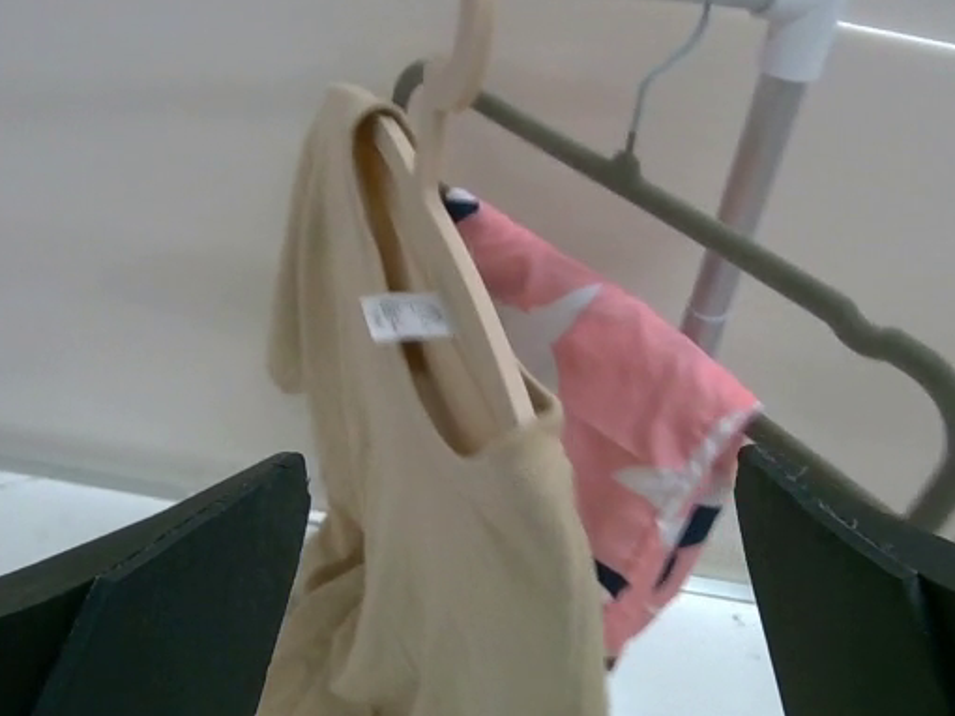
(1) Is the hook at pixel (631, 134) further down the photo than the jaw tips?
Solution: no
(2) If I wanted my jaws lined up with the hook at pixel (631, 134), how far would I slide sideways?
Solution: 6.5 centimeters right
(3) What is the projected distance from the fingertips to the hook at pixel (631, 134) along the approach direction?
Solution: 36.4 centimeters
